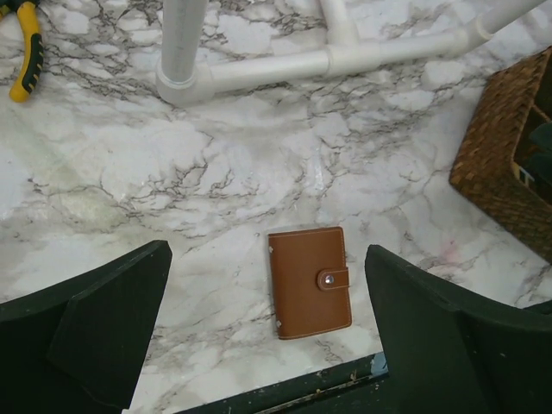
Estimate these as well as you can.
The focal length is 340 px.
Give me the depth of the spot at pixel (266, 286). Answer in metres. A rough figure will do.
Somewhere near 0.34 metres.
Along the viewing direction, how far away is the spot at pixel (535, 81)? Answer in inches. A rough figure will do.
Approximately 15 inches.
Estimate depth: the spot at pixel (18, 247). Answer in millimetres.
Looks like 272 millimetres.
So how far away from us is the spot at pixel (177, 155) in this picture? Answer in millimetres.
It's roughly 320 millimetres from the lens.
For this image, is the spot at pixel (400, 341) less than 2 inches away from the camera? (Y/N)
N
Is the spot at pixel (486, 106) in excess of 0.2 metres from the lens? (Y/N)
Y
